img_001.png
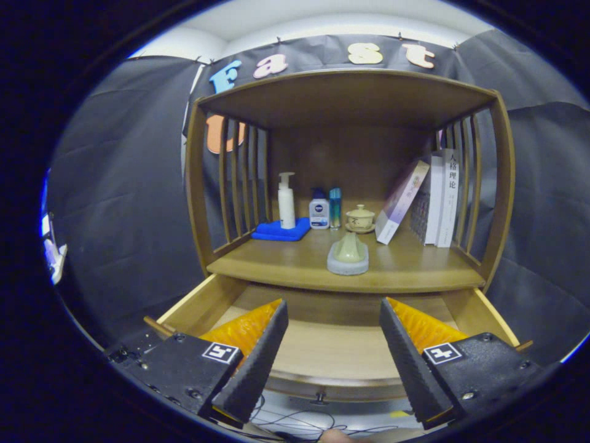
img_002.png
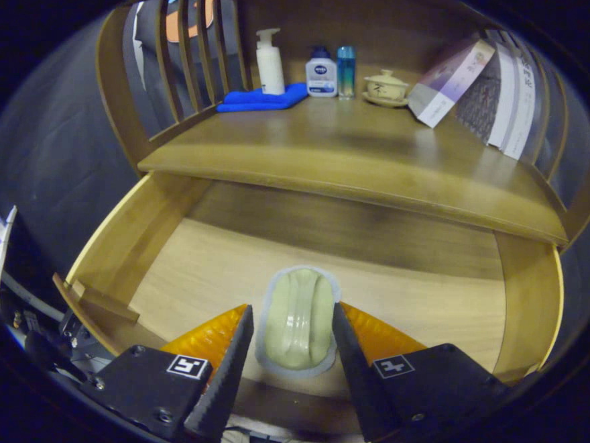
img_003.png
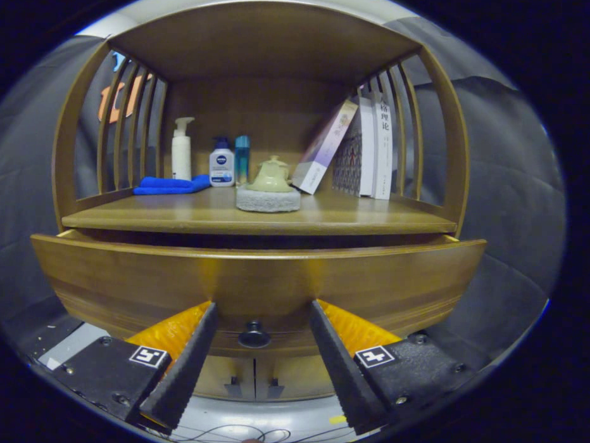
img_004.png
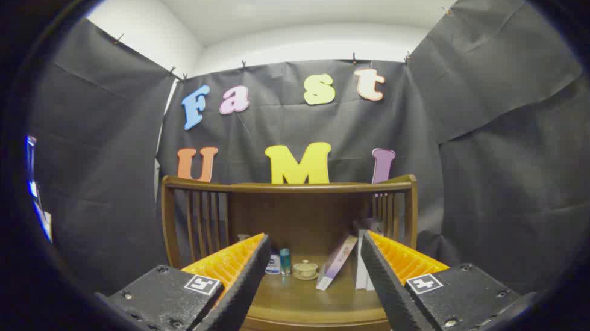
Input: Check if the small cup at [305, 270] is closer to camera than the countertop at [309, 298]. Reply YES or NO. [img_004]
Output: NO
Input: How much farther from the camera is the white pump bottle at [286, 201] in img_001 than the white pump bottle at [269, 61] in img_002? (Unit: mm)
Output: 284 mm
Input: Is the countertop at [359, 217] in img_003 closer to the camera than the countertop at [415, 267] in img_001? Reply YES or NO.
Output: YES
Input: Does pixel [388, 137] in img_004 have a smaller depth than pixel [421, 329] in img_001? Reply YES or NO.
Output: NO
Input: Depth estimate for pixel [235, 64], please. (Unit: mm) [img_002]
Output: approximately 332 mm
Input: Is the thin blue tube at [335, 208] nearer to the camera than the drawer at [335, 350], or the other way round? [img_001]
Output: the drawer
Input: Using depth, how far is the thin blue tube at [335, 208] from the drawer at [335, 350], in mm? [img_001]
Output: approximately 436 mm
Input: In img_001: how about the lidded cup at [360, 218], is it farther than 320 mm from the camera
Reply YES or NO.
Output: YES
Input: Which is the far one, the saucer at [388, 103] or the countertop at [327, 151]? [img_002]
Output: the saucer
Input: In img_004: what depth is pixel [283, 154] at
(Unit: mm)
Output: approximately 1028 mm
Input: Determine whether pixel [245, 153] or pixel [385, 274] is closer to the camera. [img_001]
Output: pixel [385, 274]
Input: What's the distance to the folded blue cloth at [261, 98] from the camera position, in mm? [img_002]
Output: approximately 300 mm
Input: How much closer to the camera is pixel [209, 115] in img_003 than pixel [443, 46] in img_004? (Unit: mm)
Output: 169 mm
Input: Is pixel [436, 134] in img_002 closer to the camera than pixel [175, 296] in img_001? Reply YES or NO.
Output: YES
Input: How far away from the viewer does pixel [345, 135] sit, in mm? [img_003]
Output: approximately 420 mm
